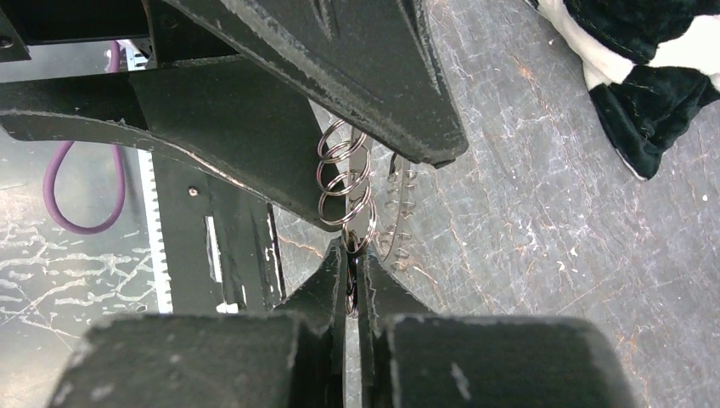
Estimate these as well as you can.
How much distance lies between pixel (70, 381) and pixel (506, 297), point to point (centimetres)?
Approximately 45.8 centimetres.
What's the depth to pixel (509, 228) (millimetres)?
Approximately 439 millimetres.
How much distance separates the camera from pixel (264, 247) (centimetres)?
Approximately 40.1 centimetres.
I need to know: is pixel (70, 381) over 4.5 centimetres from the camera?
No.
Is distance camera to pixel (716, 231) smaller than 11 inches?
No.
